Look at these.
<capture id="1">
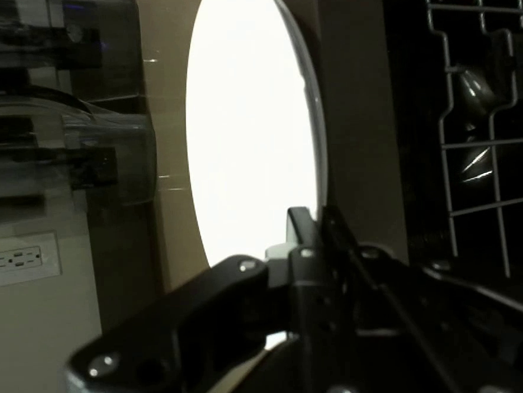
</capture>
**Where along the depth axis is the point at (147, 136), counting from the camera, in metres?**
The point at (147, 136) is at a depth of 0.636 metres.

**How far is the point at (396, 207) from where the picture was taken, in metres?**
Measured from the camera, the point at (396, 207) is 0.230 metres away.

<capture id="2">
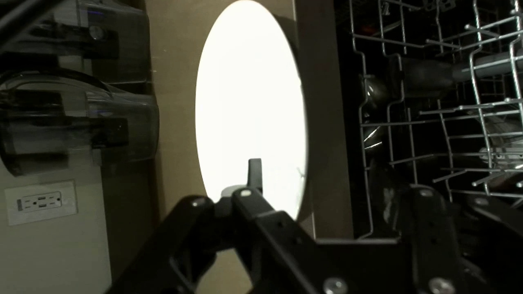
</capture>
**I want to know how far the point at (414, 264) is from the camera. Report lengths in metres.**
In camera coordinates, the point at (414, 264) has a depth of 0.080 metres.

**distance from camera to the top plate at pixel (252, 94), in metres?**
In camera coordinates, the top plate at pixel (252, 94) has a depth of 0.252 metres.

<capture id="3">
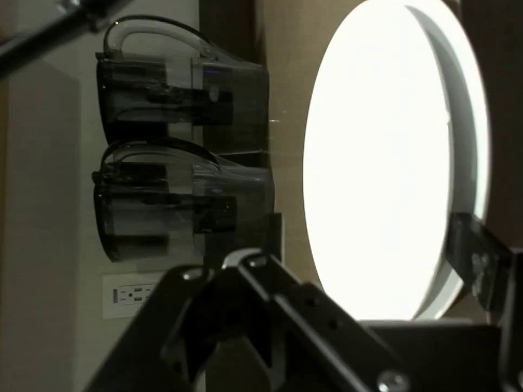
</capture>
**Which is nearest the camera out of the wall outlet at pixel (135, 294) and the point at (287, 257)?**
The nearer to the camera, of the wall outlet at pixel (135, 294) and the point at (287, 257), is the point at (287, 257).

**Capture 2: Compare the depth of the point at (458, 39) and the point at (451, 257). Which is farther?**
Between the point at (458, 39) and the point at (451, 257), the one lying at greater depth is the point at (458, 39).

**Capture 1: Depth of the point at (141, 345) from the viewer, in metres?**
The estimated depth of the point at (141, 345) from the camera is 0.089 metres.

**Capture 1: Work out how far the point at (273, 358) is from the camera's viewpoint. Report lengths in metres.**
The depth of the point at (273, 358) is 0.090 metres.

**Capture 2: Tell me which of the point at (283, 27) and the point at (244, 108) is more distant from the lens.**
Of the point at (283, 27) and the point at (244, 108), the one farther from the camera is the point at (244, 108).

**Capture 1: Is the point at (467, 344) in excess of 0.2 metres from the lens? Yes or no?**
No

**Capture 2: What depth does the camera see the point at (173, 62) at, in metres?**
The picture puts the point at (173, 62) at a depth of 0.494 metres.

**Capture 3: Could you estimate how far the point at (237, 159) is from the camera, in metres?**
The distance from the camera to the point at (237, 159) is 0.731 metres.

